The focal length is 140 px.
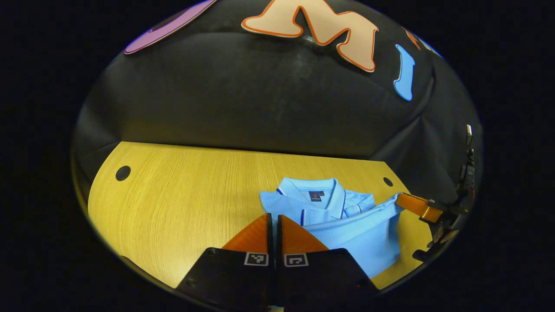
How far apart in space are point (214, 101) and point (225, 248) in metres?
0.27

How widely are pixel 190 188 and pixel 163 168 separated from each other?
10.1cm

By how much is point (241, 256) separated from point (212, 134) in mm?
293

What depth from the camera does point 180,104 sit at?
0.689 ft

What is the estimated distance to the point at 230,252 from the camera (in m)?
0.07

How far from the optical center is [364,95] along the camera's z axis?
0.27 meters

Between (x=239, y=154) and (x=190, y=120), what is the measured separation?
0.506 feet

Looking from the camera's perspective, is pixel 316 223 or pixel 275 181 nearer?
pixel 316 223

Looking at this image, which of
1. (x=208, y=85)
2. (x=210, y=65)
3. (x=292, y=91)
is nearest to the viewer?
(x=210, y=65)

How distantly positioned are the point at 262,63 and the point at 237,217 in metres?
0.31

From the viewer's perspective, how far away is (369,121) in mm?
341

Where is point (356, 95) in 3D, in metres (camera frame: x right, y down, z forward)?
(0.199, -0.179, 0.274)

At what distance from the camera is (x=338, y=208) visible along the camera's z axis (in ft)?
0.83

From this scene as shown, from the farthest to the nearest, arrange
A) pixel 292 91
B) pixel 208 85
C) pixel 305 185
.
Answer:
1. pixel 305 185
2. pixel 292 91
3. pixel 208 85

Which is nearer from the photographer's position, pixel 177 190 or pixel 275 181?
pixel 177 190

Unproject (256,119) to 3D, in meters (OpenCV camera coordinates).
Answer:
(-0.045, -0.095, 0.286)

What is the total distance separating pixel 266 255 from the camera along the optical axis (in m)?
0.07

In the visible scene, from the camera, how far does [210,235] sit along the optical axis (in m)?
0.16

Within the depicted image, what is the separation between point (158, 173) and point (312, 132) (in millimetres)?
389

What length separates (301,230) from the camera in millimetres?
108

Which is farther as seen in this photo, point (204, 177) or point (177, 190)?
point (204, 177)

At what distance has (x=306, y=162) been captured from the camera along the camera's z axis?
1.241 feet

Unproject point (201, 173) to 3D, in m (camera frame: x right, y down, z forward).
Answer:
(-0.157, 0.035, 0.258)
